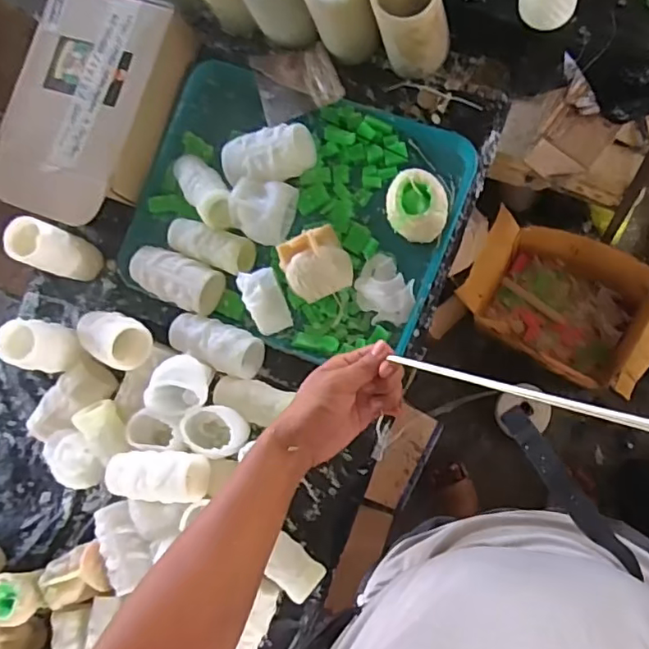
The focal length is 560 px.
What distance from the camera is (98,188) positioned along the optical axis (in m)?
0.82

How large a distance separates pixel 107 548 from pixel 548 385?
1.00 m

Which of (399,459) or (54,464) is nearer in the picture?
(54,464)

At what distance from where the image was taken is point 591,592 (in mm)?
317

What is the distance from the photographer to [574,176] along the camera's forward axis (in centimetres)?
99.0

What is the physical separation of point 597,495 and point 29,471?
3.672 ft

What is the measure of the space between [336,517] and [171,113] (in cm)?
61.2

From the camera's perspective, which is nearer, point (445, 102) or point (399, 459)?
point (445, 102)

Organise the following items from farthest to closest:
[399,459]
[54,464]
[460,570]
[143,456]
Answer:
[399,459], [54,464], [143,456], [460,570]

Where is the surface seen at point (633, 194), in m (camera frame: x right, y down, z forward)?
(0.566, -0.237, 0.970)

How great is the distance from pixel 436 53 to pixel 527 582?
643mm

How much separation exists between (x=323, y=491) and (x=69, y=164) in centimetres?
55.8

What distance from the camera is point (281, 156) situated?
2.470 feet

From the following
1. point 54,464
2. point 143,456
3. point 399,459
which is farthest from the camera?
point 399,459

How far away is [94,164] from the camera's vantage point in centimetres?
83.2

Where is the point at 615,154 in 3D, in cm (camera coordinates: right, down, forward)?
(53.2, -30.6, 97.7)

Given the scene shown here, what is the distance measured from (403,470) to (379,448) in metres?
0.48

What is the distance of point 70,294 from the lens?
90.2 centimetres

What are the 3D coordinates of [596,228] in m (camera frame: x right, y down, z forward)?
(0.643, -0.224, 1.254)

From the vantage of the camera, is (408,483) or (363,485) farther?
(408,483)

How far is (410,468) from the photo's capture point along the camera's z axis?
46.81 inches

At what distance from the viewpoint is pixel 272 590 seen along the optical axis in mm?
703

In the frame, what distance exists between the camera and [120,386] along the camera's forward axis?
812 millimetres
